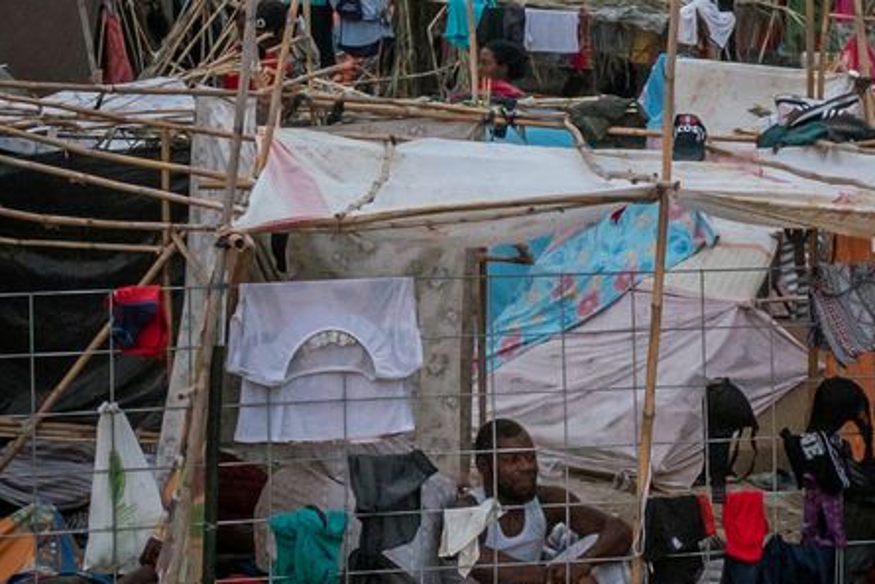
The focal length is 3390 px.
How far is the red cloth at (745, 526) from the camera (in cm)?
1399.2
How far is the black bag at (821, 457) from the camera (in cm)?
1481.2
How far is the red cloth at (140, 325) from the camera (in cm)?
1275.0
